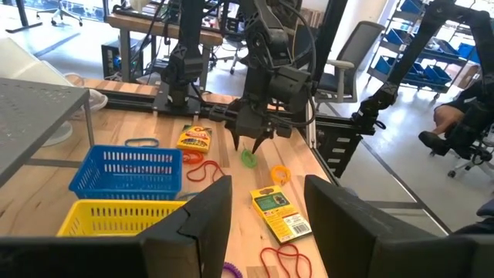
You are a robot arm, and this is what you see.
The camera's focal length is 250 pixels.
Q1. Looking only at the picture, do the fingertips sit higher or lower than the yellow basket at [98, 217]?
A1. The fingertips are higher in the picture.

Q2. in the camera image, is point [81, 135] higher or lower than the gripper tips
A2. Point [81, 135] is higher in the camera image.

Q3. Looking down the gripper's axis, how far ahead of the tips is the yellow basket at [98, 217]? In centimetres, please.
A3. Something like 18.8 centimetres.

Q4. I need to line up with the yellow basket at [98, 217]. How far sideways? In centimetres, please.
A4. Should be 21.8 centimetres left.

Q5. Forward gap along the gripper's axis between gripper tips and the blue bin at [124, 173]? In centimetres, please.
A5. Around 31.3 centimetres forward.

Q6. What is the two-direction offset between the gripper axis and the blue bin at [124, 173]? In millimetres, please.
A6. It's 240 millimetres left and 156 millimetres down in the gripper's frame.

